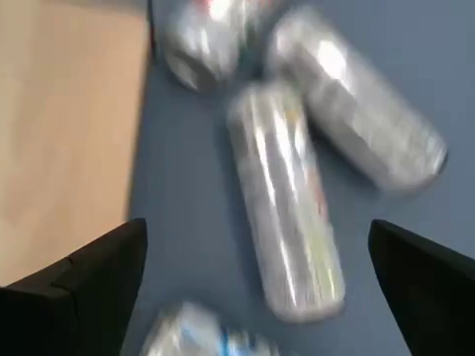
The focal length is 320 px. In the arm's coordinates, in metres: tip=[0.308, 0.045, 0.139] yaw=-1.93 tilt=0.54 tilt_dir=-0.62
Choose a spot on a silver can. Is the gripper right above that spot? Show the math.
Silver can: pixel (275, 159)
Where the gripper would land: (218, 231)
Gap right in the image ≈ 0.031 m
Gap up in the image ≈ 0.046 m
Image right, in the arm's axes = (cos(yaw), sin(yaw)) = (cos(-1.93), sin(-1.93)) = (-0.352, -0.936)
Image up, in the arm's axes = (-sin(yaw), cos(yaw)) = (0.936, -0.352)
Move = gap right * image right + gap up * image up = 0.031 * (-0.352, -0.936) + 0.046 * (0.936, -0.352) = (0.032, -0.045) m
New position = tip + move = (0.308, 0.045) + (0.032, -0.045) = (0.340, 0.000) m
Length of the move = sqrt(0.032^2 + (-0.045)^2) = 0.055 m
Lined up (within 0.02 m)? 0.055 >= 0.02, so no
